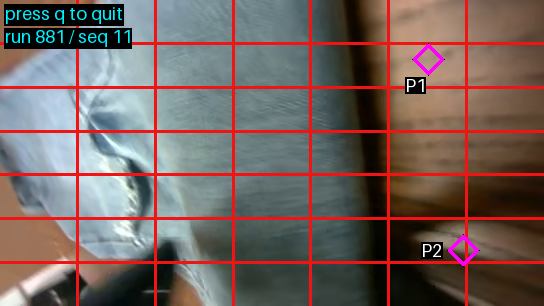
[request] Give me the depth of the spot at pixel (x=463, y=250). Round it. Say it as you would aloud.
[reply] eight centimetres
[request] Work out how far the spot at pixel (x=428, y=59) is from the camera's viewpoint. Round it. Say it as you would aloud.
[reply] seven centimetres
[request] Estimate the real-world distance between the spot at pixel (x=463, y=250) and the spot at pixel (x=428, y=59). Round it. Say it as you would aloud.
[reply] five centimetres
